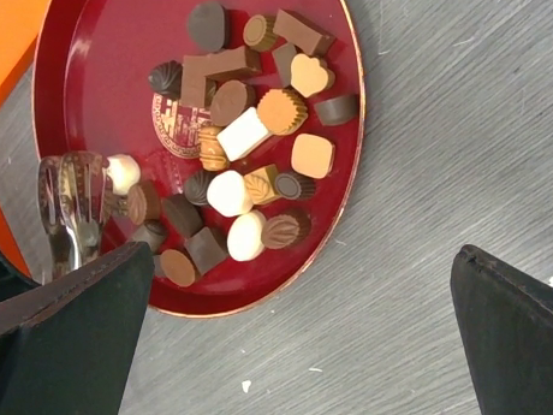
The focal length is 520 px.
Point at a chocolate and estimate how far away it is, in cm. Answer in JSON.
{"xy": [243, 138], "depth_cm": 35.0}
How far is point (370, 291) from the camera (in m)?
0.34
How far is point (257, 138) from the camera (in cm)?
34.5
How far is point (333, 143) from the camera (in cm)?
33.5
